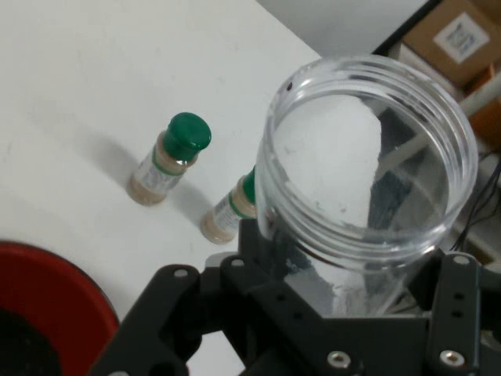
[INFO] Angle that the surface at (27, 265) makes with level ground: 63 degrees
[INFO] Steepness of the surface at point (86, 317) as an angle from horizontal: 63 degrees
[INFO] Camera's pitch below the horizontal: 44 degrees
